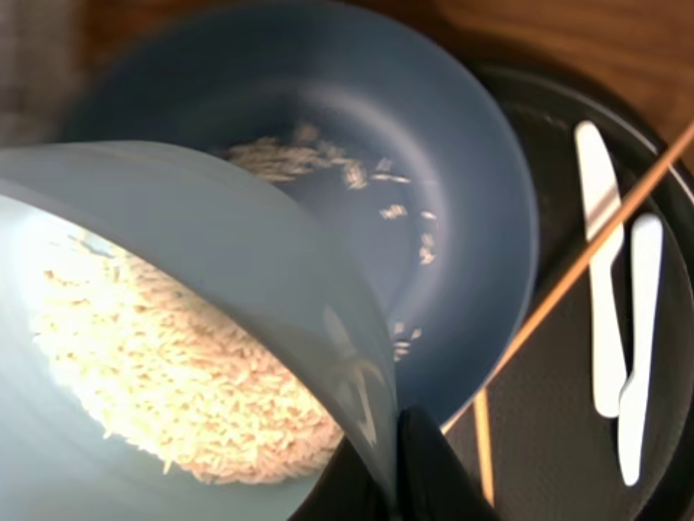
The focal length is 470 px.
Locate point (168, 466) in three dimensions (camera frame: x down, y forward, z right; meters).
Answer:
(0.050, 0.118, -0.043)

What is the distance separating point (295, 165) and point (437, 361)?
4.80 inches

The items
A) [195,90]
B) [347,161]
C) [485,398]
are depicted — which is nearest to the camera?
[195,90]

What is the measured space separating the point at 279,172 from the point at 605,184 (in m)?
0.174

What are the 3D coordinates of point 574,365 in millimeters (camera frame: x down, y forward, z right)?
(63, 270, 137)

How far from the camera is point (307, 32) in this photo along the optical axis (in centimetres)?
18.4

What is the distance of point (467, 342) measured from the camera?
234mm

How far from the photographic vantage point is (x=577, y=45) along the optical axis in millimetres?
244

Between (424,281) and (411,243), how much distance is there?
0.072 feet

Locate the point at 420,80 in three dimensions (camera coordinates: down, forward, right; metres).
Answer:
(-0.075, 0.192, 0.030)

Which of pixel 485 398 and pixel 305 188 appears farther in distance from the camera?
pixel 485 398

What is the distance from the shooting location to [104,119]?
0.189 meters

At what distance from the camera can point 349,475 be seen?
0.214ft

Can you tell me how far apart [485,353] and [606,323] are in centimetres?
9.2

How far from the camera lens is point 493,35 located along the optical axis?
24.0cm

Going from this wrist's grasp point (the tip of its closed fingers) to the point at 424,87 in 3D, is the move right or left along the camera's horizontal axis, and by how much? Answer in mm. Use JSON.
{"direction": "right", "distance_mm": 24}

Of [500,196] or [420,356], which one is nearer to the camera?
[500,196]

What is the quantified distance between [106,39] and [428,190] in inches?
6.54

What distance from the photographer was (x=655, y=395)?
0.909 ft

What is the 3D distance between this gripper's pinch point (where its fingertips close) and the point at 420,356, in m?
0.159

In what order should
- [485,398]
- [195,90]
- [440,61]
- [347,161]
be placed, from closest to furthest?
1. [440,61]
2. [195,90]
3. [347,161]
4. [485,398]

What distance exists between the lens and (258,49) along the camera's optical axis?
0.627 ft

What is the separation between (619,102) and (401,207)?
13.9 centimetres

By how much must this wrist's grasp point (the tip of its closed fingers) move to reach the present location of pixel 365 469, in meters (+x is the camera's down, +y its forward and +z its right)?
(-0.004, -0.028, -0.006)

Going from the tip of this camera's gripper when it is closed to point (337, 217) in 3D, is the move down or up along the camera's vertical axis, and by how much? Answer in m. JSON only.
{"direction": "up", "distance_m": 0.055}

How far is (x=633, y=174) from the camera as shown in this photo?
0.807 ft

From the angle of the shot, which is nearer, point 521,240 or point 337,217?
point 521,240
